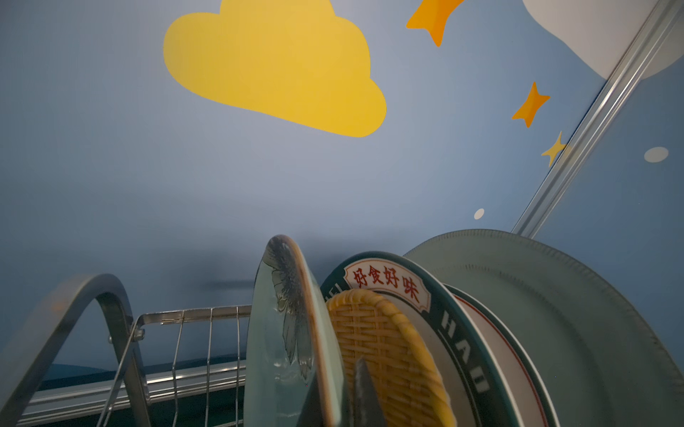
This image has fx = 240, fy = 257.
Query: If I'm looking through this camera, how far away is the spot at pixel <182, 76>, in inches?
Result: Close to 9.2 inches.
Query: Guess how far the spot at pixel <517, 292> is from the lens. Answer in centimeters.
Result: 17.5 centimeters or so.
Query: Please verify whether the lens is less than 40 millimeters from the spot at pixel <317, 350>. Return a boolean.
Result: False
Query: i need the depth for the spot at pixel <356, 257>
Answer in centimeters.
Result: About 19.0 centimeters.
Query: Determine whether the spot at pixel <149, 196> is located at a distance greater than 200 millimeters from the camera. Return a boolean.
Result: True
